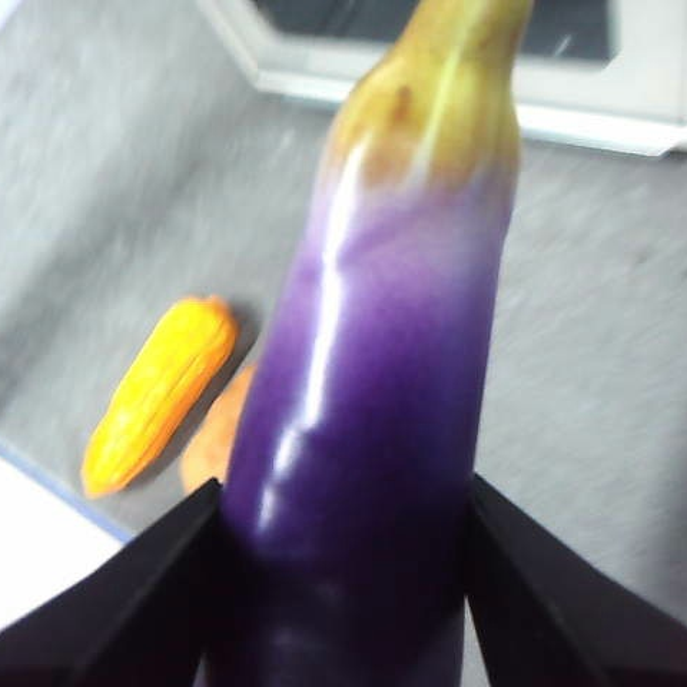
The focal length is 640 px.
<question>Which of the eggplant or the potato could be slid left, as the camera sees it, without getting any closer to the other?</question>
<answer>the potato</answer>
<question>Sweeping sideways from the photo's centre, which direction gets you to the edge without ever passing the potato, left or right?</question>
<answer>right</answer>
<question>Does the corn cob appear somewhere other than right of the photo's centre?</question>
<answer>yes</answer>
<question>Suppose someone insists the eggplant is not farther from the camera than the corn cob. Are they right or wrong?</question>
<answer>right</answer>
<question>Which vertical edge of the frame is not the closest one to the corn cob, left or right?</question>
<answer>right</answer>
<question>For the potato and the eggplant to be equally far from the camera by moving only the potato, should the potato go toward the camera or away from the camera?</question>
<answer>toward the camera</answer>
